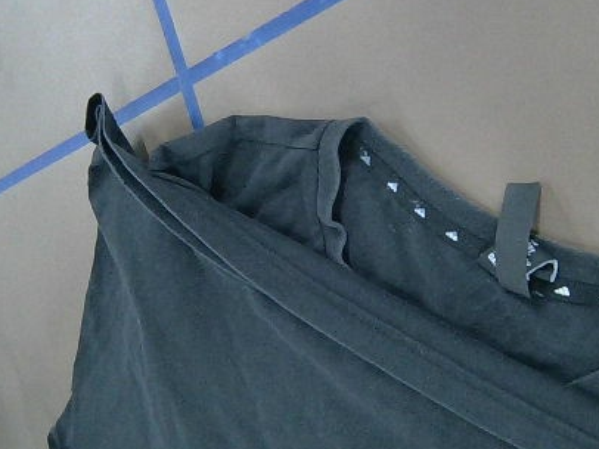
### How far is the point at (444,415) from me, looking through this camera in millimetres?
341 millimeters

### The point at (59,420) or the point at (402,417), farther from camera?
the point at (59,420)

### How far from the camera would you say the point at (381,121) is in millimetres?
345 millimeters

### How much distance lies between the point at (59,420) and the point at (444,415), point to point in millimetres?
336 millimeters

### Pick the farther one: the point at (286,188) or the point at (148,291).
the point at (148,291)

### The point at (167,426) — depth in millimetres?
463 millimeters

